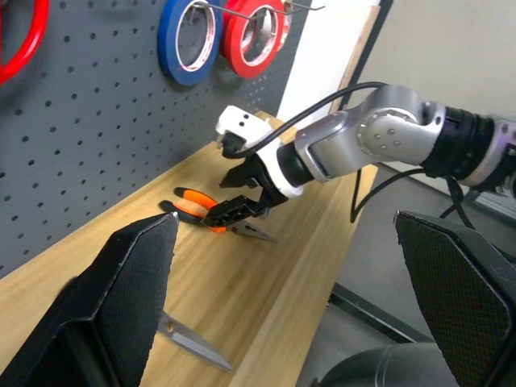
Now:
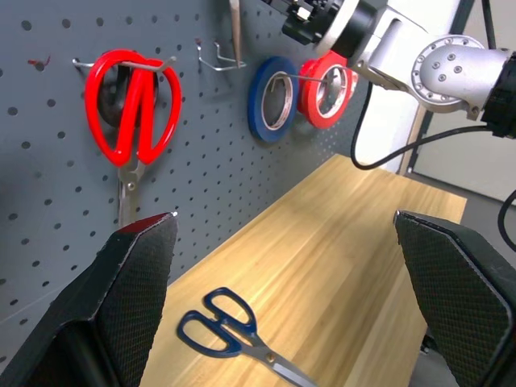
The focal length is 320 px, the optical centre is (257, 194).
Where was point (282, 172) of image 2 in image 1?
[199, 124]
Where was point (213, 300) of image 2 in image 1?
hidden
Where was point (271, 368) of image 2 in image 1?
[169, 338]
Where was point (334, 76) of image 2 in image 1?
[265, 21]
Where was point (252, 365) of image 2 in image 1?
hidden
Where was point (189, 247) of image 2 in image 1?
[79, 202]
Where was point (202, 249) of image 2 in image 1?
[97, 205]
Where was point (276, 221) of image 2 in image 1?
[189, 177]
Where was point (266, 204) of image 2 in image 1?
[179, 158]
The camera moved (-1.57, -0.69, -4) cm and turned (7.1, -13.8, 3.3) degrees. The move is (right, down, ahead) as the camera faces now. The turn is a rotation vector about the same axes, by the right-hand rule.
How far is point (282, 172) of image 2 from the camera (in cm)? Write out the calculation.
In image 1: (199, 124)
Lens distortion: small
Without the rotation = (199, 124) rotated by (-7.1, 13.8, -3.3) degrees = (274, 167)
Parallax in x = 274 - 282 = -8 px, too small to triangulate
Depth by eye ≈ 56.1 cm
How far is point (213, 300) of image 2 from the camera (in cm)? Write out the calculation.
In image 1: hidden, so can't triangulate
Depth by eye ≈ 38.7 cm
